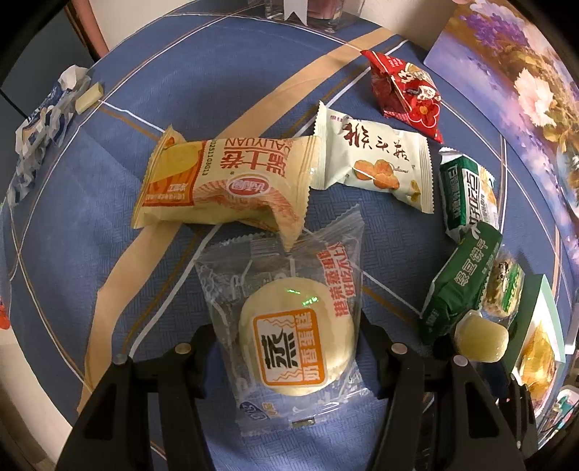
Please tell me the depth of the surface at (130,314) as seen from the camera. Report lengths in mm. 114 mm
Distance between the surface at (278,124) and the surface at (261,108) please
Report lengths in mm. 22 mm
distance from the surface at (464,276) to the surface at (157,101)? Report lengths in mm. 269 mm
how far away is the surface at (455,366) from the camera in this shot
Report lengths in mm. 56 mm
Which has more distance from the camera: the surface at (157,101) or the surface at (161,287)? The surface at (157,101)
